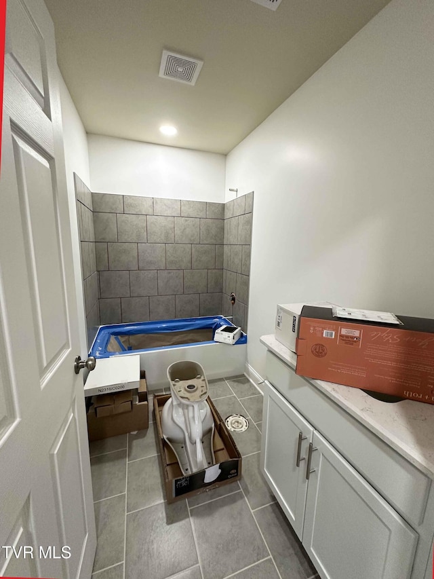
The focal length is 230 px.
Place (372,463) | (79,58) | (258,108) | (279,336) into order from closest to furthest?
(372,463)
(279,336)
(79,58)
(258,108)

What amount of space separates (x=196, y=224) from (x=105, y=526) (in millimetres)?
2753

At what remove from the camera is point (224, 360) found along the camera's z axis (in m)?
2.52

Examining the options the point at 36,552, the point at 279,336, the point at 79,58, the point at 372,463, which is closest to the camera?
the point at 36,552

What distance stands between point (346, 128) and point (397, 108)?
272 millimetres

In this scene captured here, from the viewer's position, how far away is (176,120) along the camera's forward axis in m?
2.14

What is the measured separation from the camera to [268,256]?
211 cm

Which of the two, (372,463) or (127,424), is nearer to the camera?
(372,463)

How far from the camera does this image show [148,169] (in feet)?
8.96

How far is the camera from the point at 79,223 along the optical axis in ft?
6.40

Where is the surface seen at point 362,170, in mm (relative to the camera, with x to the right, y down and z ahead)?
(765, -628, 1221)

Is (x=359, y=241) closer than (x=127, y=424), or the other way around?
(x=359, y=241)

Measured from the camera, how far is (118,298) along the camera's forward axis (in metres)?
2.83

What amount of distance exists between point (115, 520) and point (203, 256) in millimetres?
2508

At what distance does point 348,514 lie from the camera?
2.60ft

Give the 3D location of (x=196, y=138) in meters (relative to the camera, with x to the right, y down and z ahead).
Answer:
(-0.22, -1.62, 2.49)

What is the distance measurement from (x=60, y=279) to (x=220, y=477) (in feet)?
4.49

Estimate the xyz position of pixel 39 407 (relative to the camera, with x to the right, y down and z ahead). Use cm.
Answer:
(-46, 30, 60)

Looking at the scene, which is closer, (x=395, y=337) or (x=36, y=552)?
(x=36, y=552)

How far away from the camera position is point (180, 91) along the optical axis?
1735 millimetres

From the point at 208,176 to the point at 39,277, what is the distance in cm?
273

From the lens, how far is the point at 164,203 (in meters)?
2.85

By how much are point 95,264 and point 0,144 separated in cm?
239
